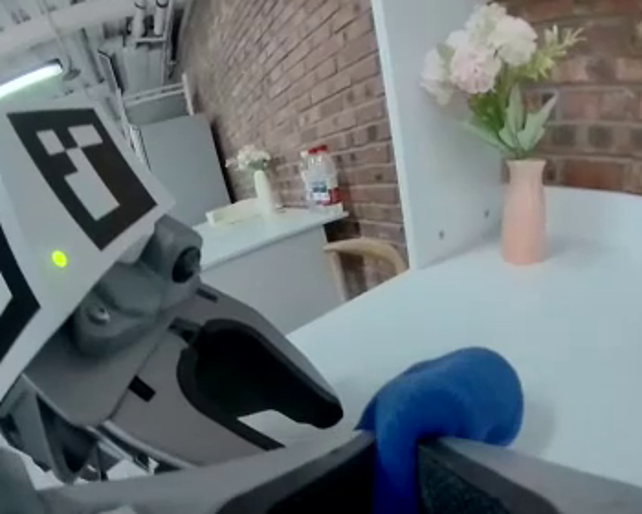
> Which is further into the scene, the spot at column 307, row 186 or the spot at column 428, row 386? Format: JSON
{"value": "spot at column 307, row 186"}
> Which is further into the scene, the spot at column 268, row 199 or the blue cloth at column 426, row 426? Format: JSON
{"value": "spot at column 268, row 199"}
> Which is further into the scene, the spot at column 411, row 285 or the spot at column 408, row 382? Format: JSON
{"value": "spot at column 411, row 285"}
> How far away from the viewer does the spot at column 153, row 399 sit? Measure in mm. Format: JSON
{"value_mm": 87}
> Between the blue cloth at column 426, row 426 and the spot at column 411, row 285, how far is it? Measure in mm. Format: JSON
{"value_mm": 245}
